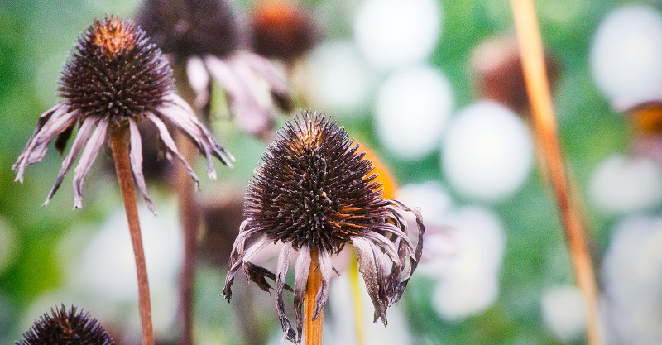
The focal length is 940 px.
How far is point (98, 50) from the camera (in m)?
0.233
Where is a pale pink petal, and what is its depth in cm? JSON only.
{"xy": [138, 163], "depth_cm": 21.9}
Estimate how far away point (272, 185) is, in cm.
21.3
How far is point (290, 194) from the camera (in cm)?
21.0
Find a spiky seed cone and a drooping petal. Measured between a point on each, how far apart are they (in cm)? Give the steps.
Spiky seed cone: pixel (314, 187), depth ~ 20.9 cm
Drooping petal: pixel (280, 291), depth ~ 20.0 cm
Difference across the image ~ 2.3 cm
Depth difference = 20.9 - 20.0 = 0.9 cm
Total distance = sqrt(difference across the image**2 + depth difference**2) = sqrt(2.3**2 + 0.9**2) = 2.5 cm
